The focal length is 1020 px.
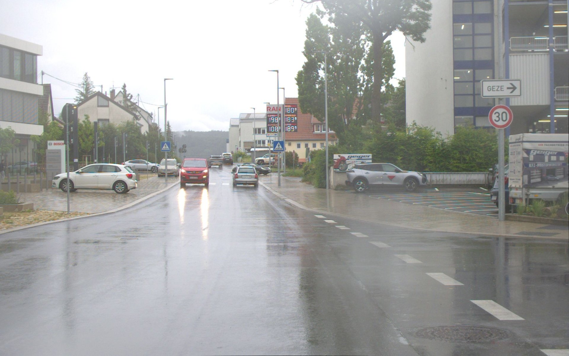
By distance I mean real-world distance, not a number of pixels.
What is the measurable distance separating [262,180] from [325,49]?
11315 millimetres

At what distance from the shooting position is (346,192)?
5836 cm

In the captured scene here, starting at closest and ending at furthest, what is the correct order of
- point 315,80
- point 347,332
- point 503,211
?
point 347,332, point 503,211, point 315,80

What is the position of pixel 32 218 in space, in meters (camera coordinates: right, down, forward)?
(-6.68, 1.16, 27.10)

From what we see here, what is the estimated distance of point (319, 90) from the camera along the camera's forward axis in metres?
71.1

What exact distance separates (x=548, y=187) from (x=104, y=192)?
2739cm

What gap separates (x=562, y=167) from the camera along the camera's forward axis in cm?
2619

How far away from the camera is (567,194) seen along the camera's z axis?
25.3 m

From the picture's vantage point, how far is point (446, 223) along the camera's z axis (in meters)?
25.7

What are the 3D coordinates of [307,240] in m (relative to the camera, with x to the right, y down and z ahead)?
(1.69, 4.50, 69.79)

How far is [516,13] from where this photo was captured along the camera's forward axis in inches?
2387

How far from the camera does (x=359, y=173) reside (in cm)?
5268

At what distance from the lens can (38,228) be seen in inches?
948

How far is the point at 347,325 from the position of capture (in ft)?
31.1

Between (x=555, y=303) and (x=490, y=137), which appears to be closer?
(x=555, y=303)

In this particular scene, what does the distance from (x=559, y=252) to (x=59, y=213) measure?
46.2 feet

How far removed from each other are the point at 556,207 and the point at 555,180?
4.35ft

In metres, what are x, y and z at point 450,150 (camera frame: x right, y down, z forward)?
(9.58, -1.34, 57.99)

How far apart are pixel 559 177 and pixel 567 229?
1.77 meters

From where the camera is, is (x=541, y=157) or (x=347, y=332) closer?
(x=347, y=332)

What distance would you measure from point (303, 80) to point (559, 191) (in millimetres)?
47479

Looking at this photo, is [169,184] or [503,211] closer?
[503,211]

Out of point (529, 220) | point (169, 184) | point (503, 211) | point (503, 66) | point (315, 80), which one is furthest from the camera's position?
point (169, 184)
